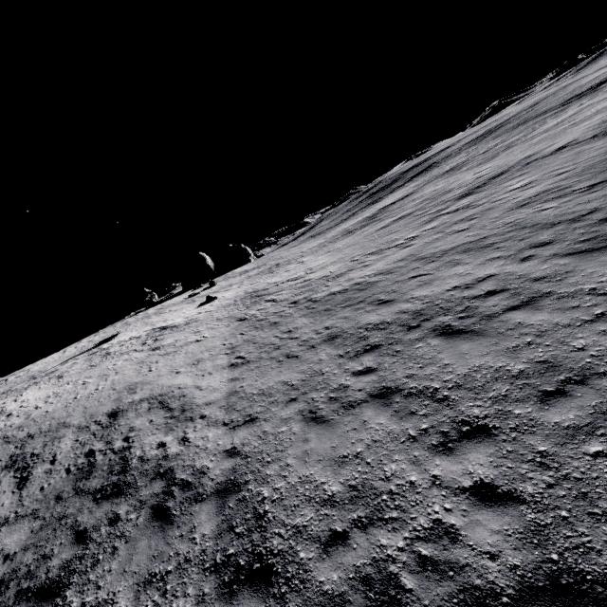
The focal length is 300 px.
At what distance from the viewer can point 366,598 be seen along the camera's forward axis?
3820 mm

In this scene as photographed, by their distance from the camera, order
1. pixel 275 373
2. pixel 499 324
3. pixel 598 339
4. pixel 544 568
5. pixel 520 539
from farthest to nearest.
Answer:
pixel 275 373, pixel 499 324, pixel 598 339, pixel 520 539, pixel 544 568

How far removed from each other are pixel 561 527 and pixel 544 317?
14.5 ft

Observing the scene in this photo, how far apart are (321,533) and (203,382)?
8.93 meters

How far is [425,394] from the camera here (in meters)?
6.34

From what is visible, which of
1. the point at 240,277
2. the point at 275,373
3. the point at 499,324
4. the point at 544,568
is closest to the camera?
the point at 544,568

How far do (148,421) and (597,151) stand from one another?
77.5ft

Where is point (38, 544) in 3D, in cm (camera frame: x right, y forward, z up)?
(-687, 787, -626)

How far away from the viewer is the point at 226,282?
5569 centimetres

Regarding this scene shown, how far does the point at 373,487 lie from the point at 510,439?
229cm

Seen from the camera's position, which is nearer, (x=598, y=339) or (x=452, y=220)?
(x=598, y=339)

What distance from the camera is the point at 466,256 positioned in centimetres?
1162

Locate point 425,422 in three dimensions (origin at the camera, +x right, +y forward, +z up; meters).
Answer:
(2.30, 5.73, -2.25)

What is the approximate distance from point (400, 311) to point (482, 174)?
2291 centimetres

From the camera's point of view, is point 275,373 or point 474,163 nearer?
point 275,373

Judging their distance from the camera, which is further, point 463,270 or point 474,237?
point 474,237

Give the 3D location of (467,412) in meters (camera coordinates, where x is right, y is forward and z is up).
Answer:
(2.94, 5.46, -1.95)

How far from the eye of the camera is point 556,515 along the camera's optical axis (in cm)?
362

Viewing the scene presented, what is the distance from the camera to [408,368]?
735cm

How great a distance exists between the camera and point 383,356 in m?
8.36

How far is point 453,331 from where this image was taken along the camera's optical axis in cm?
775

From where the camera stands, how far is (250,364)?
12281 mm

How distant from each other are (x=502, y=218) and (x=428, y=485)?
41.9ft
